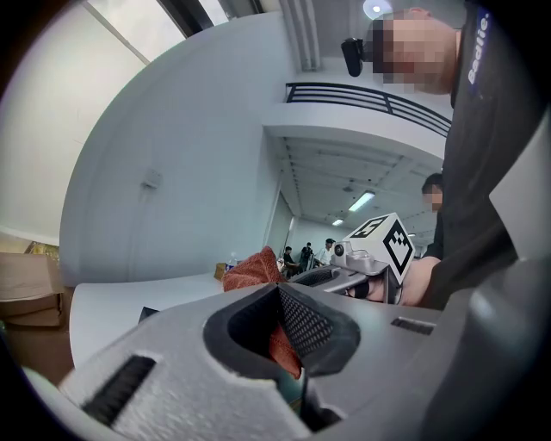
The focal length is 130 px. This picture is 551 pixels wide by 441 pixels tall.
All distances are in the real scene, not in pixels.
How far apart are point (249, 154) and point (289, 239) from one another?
11.440 feet

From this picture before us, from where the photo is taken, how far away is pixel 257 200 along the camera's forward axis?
171.4 centimetres

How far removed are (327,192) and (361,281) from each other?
10.858ft

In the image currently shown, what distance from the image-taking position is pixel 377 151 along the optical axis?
1449 millimetres

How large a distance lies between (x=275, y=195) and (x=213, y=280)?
1843mm

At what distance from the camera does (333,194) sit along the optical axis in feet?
10.209

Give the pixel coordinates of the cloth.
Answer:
(258, 268)

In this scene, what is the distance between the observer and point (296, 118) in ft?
4.128

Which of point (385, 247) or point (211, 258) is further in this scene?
point (211, 258)

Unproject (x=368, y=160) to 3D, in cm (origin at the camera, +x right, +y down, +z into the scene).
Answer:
(144.3, -93.5, 169.3)

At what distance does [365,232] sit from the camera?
0.161 meters

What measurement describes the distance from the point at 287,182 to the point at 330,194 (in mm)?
1173

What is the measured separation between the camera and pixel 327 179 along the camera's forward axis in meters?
2.584

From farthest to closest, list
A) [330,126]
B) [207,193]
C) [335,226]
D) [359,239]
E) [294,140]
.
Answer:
1. [335,226]
2. [294,140]
3. [330,126]
4. [207,193]
5. [359,239]

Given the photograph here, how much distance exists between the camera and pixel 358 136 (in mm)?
1129

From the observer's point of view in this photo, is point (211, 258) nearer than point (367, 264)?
No

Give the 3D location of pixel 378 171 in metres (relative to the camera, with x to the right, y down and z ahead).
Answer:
(1.757, -0.830, 1.826)

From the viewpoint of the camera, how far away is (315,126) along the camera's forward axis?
3.913 ft
